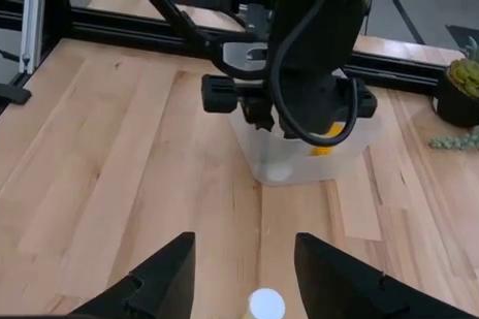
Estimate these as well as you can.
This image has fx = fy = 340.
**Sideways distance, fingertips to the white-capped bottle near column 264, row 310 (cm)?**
About 2.3 centimeters right, I think.

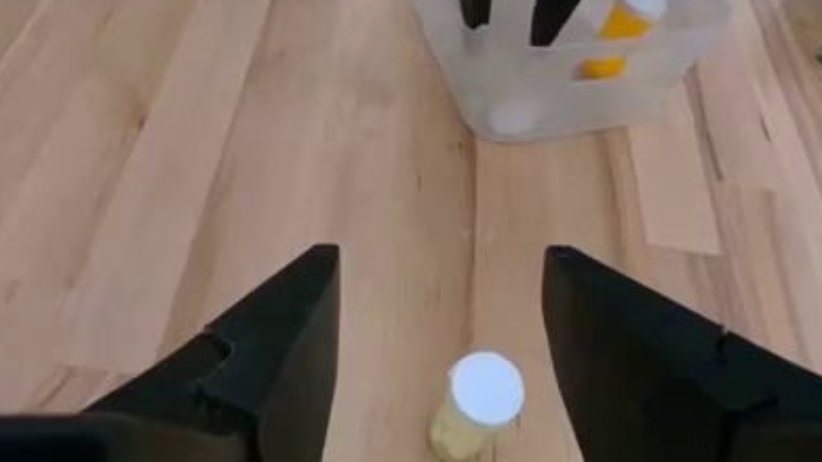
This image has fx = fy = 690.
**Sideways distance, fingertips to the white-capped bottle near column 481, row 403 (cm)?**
About 2.3 centimeters right, I think.

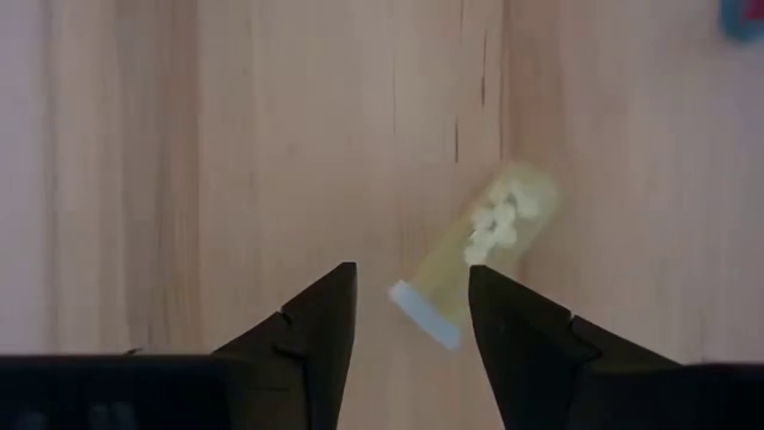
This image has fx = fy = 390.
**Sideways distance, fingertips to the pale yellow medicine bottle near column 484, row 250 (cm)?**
About 2.6 centimeters right, I think.

